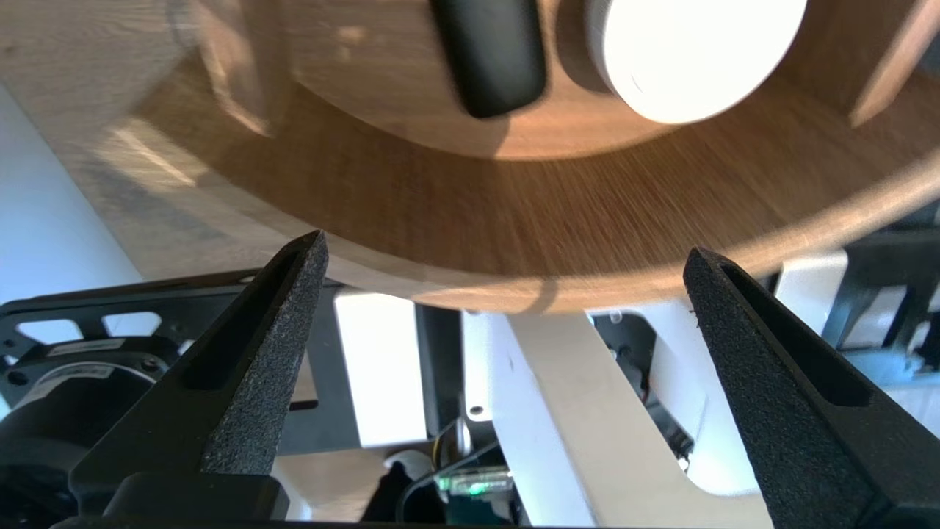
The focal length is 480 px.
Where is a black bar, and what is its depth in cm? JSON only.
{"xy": [487, 59], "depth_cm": 21.8}
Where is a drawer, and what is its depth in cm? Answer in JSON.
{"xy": [513, 221], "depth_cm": 22.5}
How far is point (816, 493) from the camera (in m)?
0.073
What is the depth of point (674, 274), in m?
0.202
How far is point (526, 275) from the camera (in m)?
0.198
